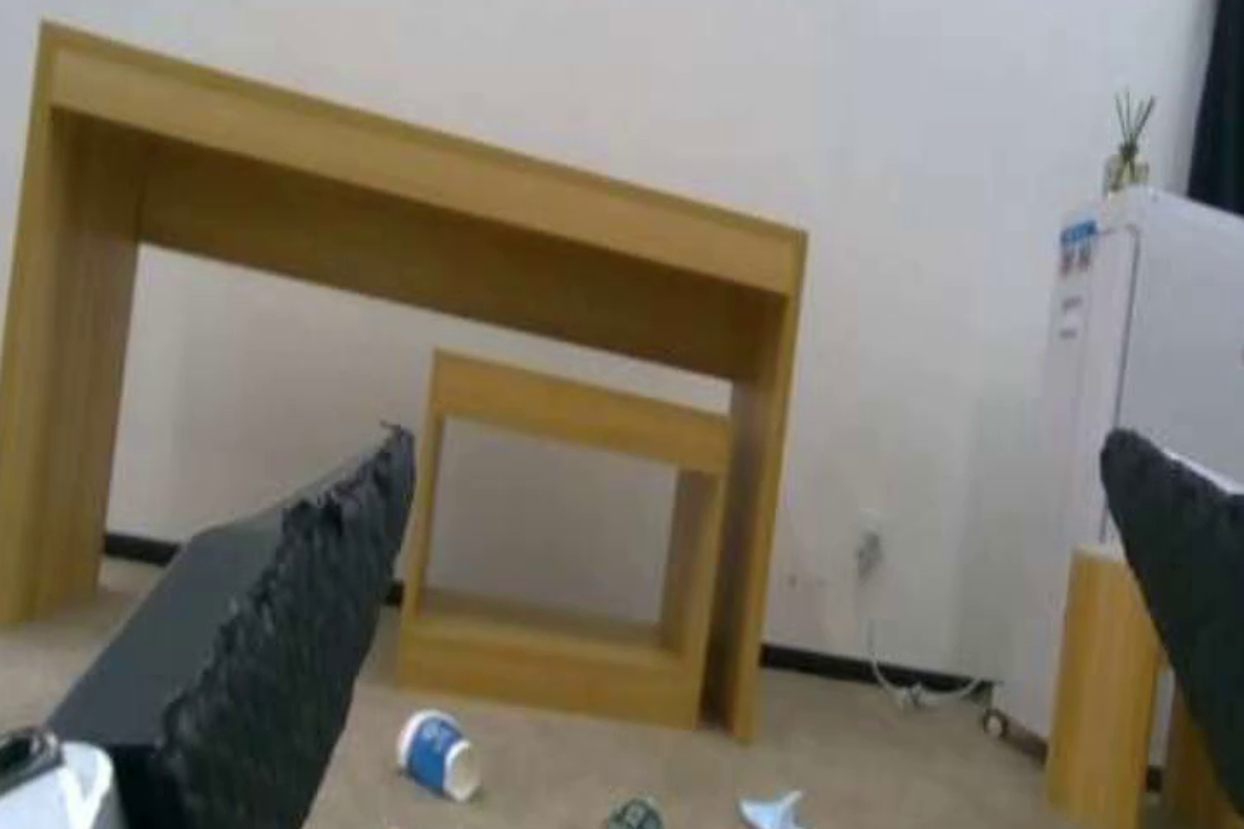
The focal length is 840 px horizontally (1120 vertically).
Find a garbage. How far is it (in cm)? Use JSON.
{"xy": [434, 750], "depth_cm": 121.2}
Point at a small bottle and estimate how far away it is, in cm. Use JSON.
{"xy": [637, 824], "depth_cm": 112.9}
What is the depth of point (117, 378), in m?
1.784
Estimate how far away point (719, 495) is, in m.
1.718
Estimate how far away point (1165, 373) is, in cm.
193.1
